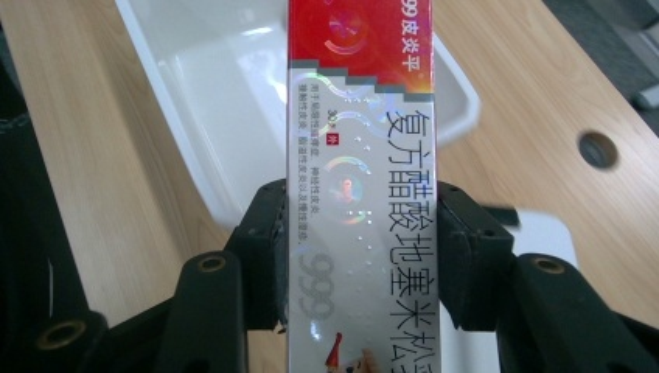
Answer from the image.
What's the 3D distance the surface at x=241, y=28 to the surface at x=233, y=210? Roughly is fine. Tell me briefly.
Approximately 8 in.
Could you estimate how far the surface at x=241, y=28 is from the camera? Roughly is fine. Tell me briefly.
I'd say 14 in.
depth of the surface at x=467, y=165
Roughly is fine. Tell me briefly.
It's roughly 14 in from the lens.
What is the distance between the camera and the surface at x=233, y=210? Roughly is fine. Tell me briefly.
About 12 in.
